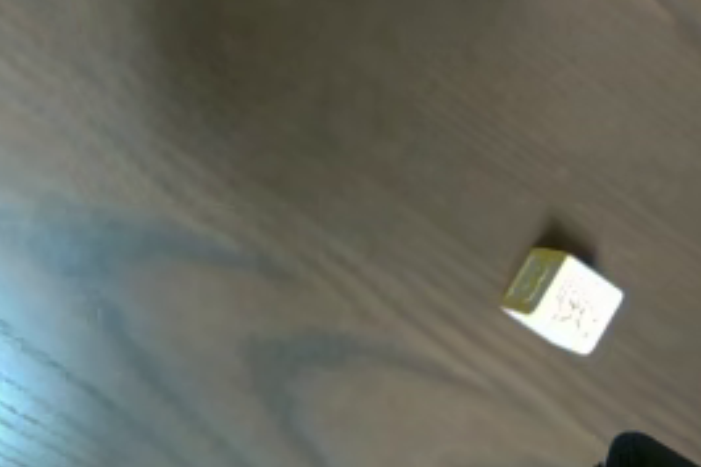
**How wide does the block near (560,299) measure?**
4.0 cm

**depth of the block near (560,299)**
34.0 cm

